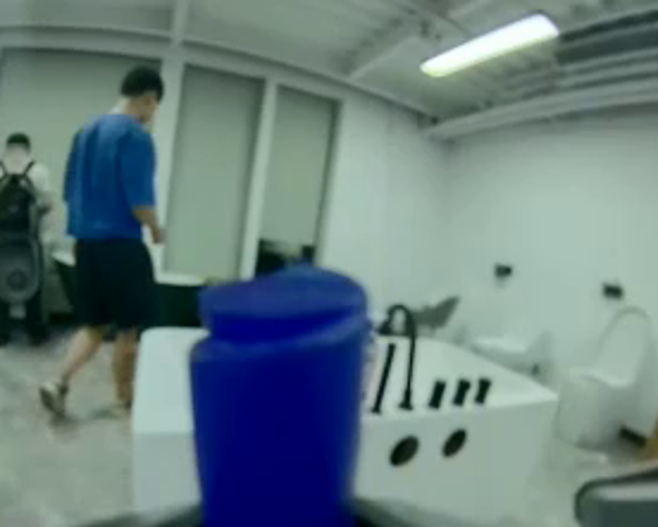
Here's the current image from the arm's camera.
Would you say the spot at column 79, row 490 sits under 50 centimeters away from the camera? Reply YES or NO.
NO.
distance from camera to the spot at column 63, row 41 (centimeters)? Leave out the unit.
260.1
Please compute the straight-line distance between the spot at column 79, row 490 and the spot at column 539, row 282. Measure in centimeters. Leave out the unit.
381.0
